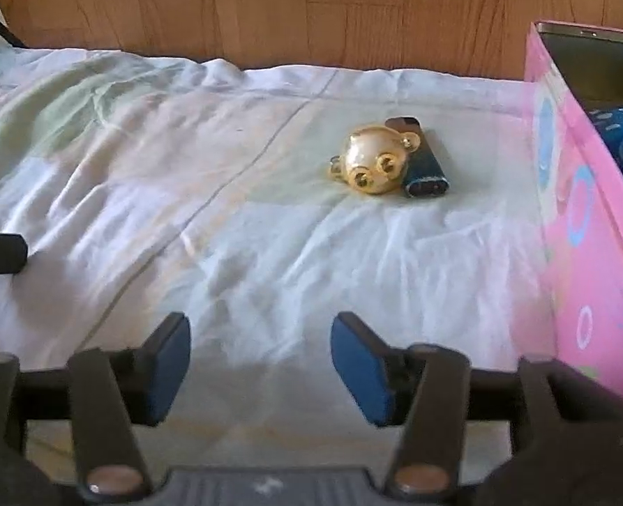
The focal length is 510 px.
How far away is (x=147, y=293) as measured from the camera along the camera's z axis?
0.657 feet

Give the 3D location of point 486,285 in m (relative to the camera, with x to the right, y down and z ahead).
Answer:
(0.068, 0.013, 0.195)

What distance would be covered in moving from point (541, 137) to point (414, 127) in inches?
3.33

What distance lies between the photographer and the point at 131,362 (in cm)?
9.4

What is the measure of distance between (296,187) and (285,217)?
0.03 metres

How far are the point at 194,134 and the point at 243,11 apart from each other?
7.41 inches

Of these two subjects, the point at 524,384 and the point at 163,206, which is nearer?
the point at 524,384

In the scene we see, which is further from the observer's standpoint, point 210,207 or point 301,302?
point 210,207

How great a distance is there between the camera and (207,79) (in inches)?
17.37

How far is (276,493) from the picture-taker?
0.186 ft

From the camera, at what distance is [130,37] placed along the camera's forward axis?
0.49 meters

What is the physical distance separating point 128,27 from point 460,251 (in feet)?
1.44

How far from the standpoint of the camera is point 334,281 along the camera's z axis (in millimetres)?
205

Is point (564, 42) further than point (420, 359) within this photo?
Yes

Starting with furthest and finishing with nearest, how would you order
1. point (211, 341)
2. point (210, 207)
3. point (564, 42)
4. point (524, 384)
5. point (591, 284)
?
point (564, 42) > point (210, 207) > point (211, 341) > point (591, 284) > point (524, 384)

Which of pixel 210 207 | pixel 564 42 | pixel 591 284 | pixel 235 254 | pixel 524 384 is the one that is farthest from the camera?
pixel 564 42

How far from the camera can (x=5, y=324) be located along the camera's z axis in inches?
7.16

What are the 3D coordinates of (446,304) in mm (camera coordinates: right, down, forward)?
(50, 19, 188)

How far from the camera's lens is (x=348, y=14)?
0.42 meters

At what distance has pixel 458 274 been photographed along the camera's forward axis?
0.669 feet

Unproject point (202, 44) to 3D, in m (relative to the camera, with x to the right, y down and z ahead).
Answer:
(-0.106, -0.205, 0.478)

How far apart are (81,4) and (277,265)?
451 mm

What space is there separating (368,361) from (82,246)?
171 millimetres
